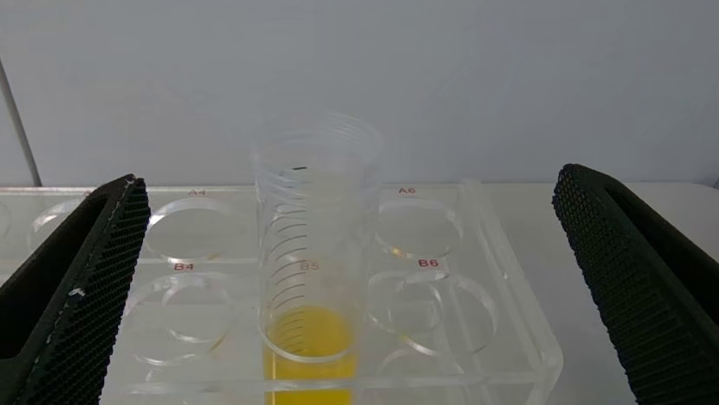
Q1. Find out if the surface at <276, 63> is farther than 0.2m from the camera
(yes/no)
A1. yes

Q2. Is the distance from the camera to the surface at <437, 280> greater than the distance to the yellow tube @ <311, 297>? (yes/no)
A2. yes

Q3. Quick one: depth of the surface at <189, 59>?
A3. 0.265m

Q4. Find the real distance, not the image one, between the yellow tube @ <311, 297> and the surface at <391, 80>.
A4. 0.153m

